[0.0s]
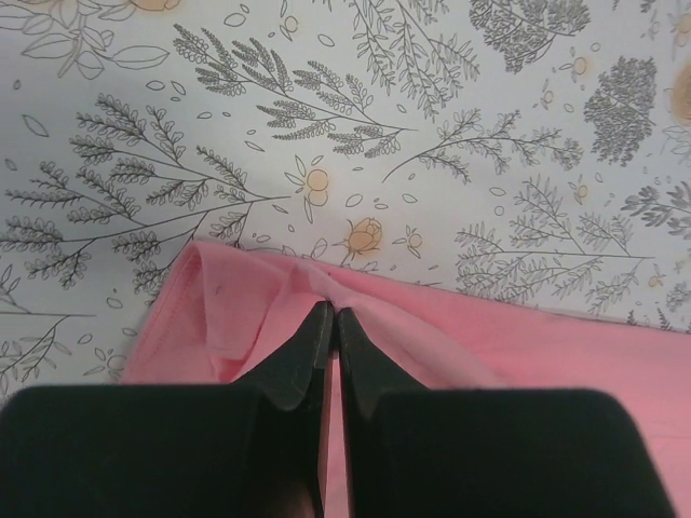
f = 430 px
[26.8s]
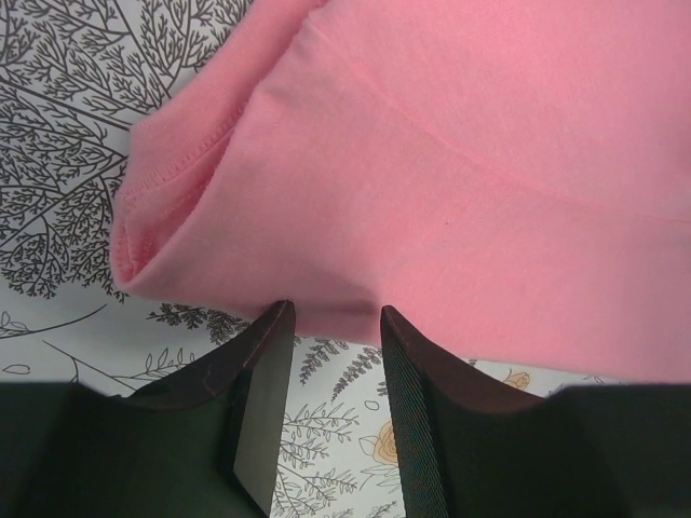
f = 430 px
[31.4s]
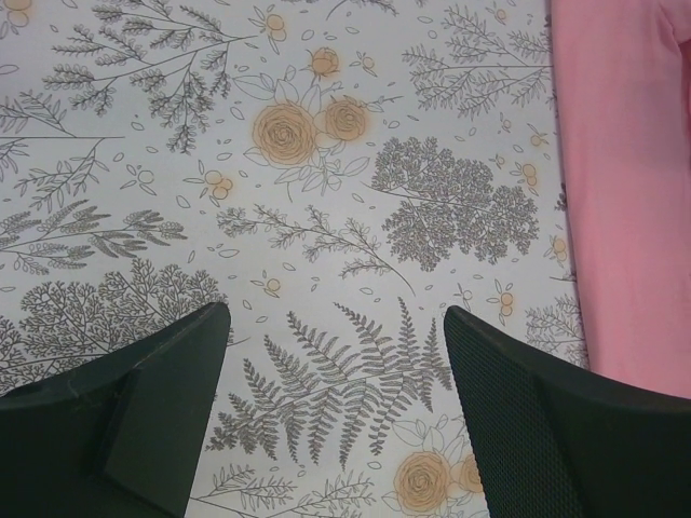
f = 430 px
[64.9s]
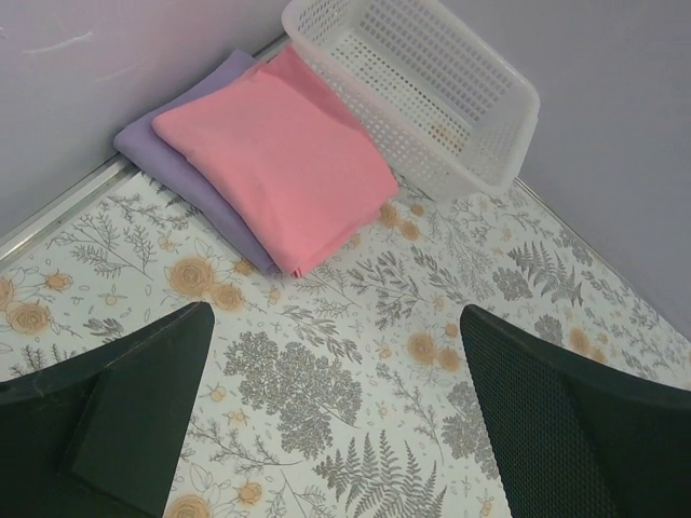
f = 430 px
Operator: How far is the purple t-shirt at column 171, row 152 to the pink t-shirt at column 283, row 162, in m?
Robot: 0.120
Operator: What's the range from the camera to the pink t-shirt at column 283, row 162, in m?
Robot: 0.470
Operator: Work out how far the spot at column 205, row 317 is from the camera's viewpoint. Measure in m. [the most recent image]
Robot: 0.150
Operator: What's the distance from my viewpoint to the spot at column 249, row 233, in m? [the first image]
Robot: 0.198
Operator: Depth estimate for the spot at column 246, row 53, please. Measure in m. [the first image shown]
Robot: 0.177
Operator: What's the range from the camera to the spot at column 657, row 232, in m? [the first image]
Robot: 0.291
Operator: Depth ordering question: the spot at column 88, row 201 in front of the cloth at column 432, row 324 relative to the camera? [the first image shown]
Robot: Yes
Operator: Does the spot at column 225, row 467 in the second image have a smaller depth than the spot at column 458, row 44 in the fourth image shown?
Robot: Yes
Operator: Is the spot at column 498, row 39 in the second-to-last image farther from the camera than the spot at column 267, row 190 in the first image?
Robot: Yes
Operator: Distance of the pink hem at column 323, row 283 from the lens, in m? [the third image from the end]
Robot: 0.148
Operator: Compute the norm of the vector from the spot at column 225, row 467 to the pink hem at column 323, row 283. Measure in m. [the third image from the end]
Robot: 0.087
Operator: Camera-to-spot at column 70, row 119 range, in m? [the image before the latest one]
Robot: 0.228
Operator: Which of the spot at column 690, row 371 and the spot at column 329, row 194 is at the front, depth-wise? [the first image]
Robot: spot at column 329, row 194
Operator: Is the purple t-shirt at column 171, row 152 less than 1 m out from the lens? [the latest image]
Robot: Yes
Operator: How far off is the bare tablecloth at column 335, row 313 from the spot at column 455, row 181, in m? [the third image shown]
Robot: 0.123
